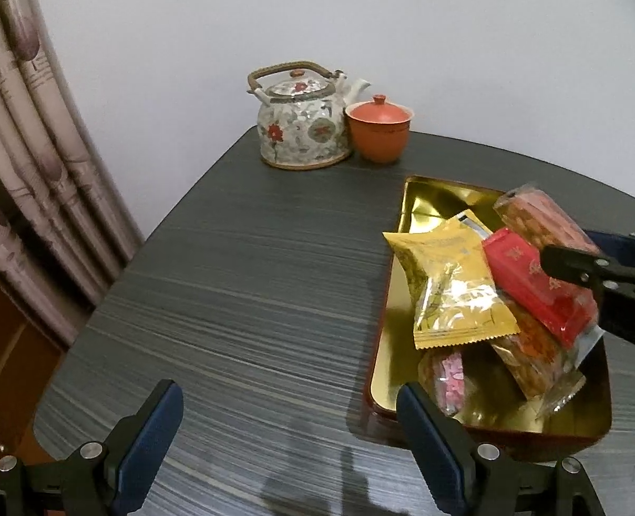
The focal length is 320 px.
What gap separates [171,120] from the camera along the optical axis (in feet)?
1.976

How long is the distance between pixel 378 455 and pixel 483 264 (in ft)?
0.469

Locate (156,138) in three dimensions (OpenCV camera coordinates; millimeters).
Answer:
(-360, -286, 645)

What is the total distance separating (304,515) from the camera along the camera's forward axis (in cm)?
14.9

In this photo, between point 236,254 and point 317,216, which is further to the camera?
point 317,216

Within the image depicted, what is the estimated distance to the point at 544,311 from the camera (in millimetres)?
170

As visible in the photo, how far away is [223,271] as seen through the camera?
0.985 ft

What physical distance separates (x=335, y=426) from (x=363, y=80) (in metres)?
0.441

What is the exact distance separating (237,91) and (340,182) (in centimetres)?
30.3

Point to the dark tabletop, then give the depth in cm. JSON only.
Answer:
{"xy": [234, 298], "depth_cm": 27.5}

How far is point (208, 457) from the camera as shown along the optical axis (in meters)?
0.177

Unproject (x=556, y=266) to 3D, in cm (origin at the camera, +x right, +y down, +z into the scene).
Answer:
(13.8, 0.0, 14.8)

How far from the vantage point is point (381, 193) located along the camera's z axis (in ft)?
1.230

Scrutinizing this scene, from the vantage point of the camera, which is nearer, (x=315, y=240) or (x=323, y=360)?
(x=323, y=360)

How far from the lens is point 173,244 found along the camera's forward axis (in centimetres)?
33.6

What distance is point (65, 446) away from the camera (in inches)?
6.71

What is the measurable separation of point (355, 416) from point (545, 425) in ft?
0.485

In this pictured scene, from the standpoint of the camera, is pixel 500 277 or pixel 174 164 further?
pixel 174 164

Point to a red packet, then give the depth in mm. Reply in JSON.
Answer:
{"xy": [539, 282], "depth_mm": 185}
